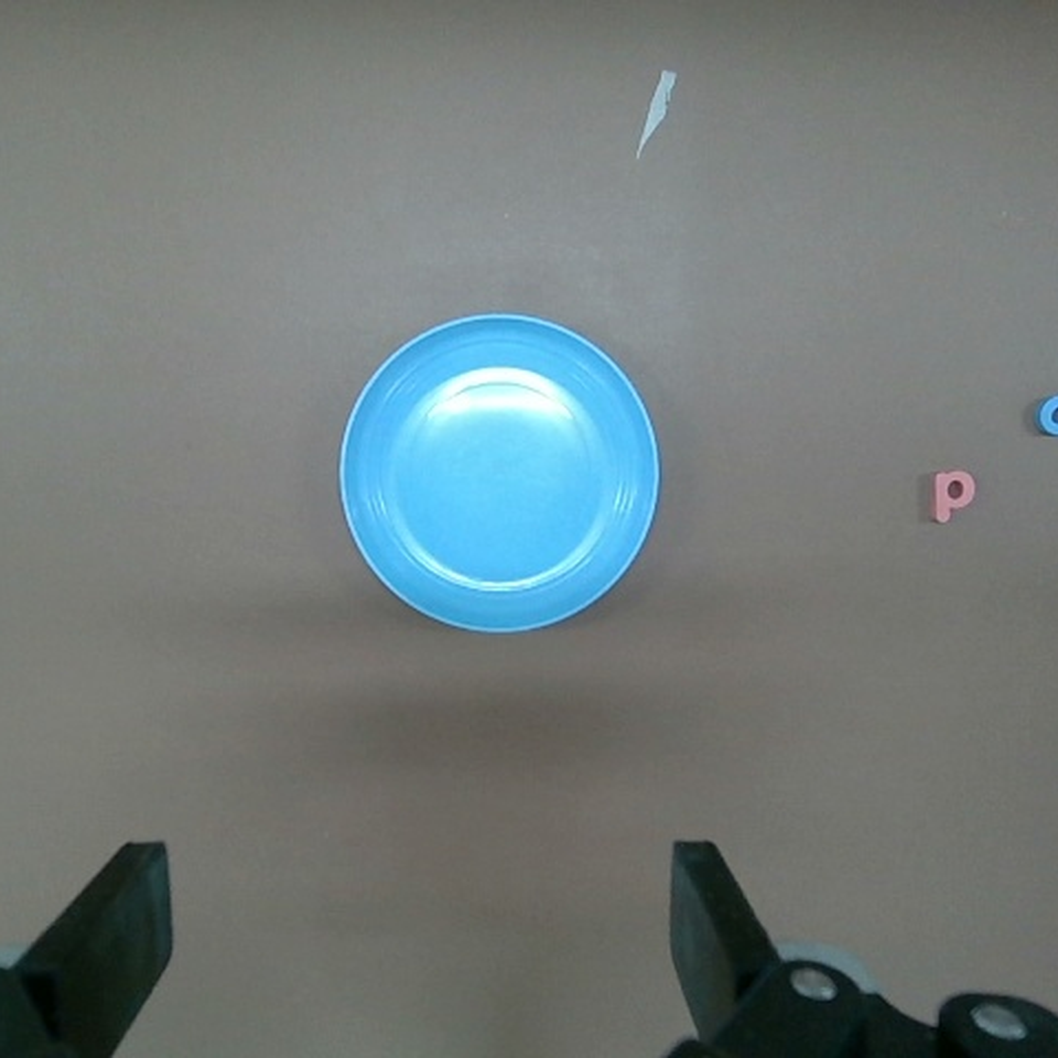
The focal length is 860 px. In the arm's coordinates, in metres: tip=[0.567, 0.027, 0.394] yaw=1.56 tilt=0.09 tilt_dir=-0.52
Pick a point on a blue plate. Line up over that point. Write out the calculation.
Blue plate: at (501, 468)
Where the gripper would land: (485, 536)
Offset right in the image ≈ 0.011 m
Offset up in the image ≈ 0.043 m
Image right, in the arm's axes = (cos(yaw), sin(yaw)) = (cos(1.56), sin(1.56)) = (0.011, 1.000)
Image up, in the arm's axes = (-sin(yaw), cos(yaw)) = (-1.000, 0.011)
Move = offset right × image right + offset up × image up = 0.011 × (0.011, 1.000) + 0.043 × (-1.000, 0.011) = (-0.043, 0.011) m
Goal = tip + move = (0.567, 0.027) + (-0.043, 0.011) = (0.524, 0.038) m
Length of the move = √((-0.043)² + 0.011²) = 0.044 m
Already lined up (within 0.02 m)? 0.044 ≥ 0.02, so no
